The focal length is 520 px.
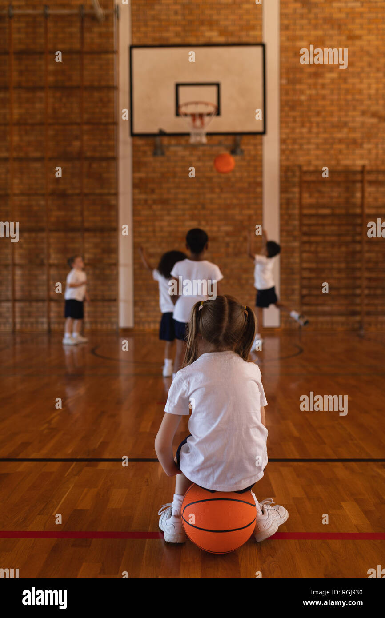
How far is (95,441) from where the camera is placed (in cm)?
312

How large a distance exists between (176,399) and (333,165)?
7632 millimetres

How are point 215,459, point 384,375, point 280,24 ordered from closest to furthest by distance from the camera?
point 215,459
point 384,375
point 280,24

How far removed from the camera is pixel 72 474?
259 cm

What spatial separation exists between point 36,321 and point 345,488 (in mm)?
7122

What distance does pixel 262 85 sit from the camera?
27.3 ft

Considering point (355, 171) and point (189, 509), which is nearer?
point (189, 509)

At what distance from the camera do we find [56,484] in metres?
2.46

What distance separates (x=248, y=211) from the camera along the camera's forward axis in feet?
27.9

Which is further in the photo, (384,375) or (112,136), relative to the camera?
(112,136)

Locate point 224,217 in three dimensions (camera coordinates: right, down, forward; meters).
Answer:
(0.53, -1.51, 8.53)

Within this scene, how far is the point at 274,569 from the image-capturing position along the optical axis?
1.71 meters

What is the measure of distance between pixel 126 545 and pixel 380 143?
816 cm

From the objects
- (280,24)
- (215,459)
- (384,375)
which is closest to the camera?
(215,459)

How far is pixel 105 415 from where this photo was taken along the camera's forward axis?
3.70 m

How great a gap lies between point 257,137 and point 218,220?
58.9 inches

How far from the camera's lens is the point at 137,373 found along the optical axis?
5.21 m

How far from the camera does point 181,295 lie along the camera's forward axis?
4.09 metres

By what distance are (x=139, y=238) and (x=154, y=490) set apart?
6.52 meters

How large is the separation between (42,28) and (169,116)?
8.39 ft

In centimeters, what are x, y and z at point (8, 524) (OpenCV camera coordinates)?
(-73, 85, 204)

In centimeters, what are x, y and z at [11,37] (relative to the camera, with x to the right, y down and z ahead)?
(-294, -441, 836)

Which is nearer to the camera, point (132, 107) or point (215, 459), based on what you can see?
point (215, 459)
